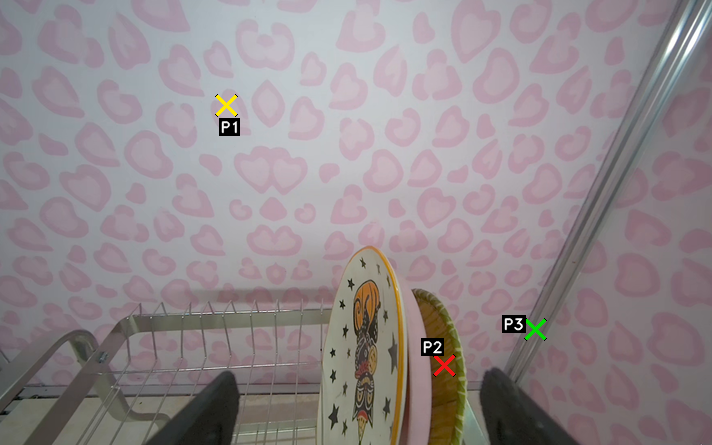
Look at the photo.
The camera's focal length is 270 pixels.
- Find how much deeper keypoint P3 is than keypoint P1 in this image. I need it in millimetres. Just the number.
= 195
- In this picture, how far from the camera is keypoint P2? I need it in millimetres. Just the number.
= 238
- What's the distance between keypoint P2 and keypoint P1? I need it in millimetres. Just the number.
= 448
